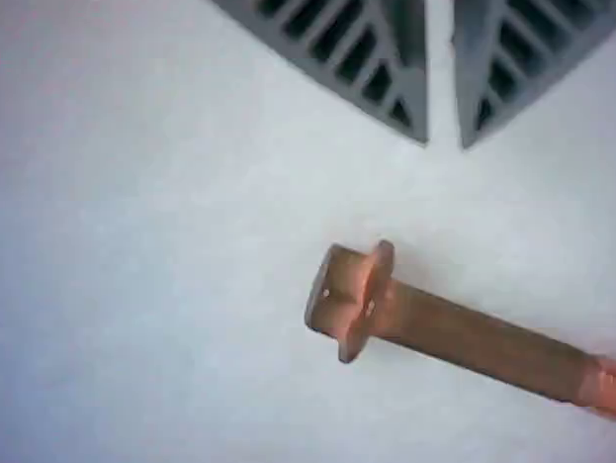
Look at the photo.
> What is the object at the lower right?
It is a brownish-orange flanged hex bolt.
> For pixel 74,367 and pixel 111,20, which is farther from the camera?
Pixel 111,20.
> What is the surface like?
It is a plain, smooth, whitish surface.
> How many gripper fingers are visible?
Two.
